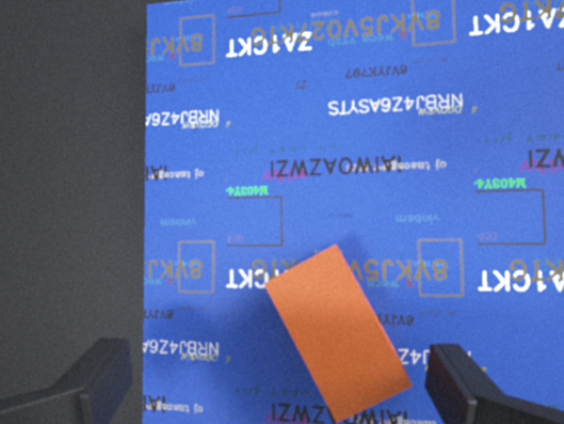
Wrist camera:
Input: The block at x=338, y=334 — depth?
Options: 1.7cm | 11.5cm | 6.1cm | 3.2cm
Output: 11.5cm
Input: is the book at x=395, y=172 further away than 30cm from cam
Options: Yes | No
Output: No
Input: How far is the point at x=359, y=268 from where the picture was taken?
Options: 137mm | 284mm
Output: 137mm
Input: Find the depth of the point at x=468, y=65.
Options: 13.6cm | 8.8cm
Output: 13.6cm
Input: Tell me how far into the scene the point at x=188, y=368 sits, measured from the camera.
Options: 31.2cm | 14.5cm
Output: 14.5cm
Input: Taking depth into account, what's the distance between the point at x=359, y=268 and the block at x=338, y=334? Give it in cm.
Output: 3.0cm
